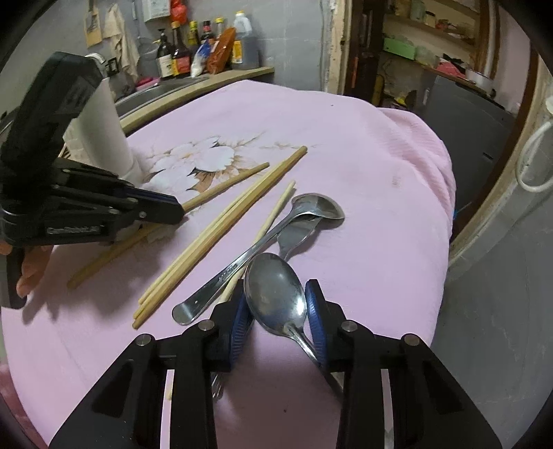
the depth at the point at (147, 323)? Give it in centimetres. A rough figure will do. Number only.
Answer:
12
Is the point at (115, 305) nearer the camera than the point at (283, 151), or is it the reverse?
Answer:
point at (115, 305)
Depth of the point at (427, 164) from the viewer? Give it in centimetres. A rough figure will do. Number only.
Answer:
19
